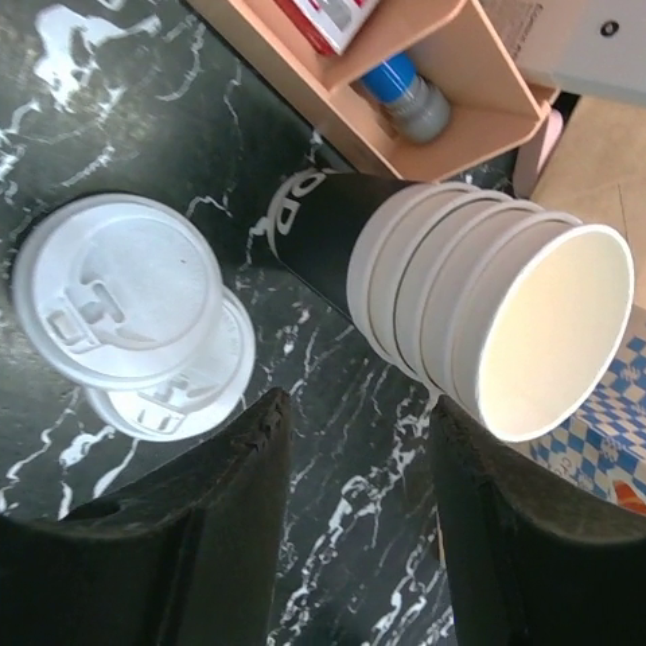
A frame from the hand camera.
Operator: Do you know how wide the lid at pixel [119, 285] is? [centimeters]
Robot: 8.4 centimeters
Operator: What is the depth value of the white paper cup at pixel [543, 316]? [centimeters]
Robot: 22.3 centimeters
